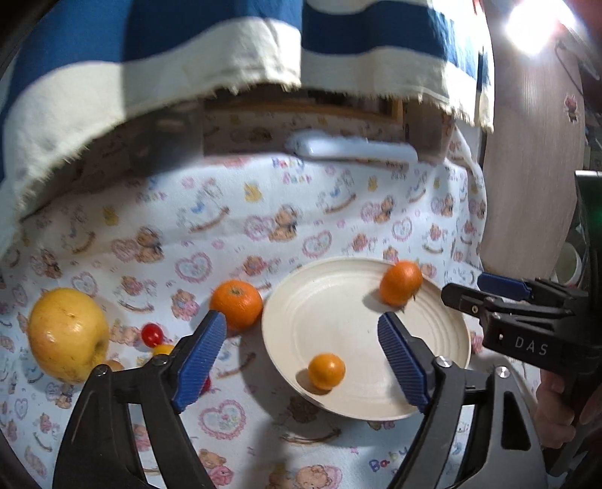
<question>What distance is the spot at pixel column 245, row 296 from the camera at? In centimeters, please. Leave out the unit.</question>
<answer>19.9</answer>
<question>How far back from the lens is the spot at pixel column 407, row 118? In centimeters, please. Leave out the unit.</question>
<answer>27.8</answer>
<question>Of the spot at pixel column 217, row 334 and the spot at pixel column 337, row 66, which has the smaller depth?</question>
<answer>spot at pixel column 217, row 334</answer>
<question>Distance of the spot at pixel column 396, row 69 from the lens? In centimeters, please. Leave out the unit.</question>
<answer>15.0</answer>
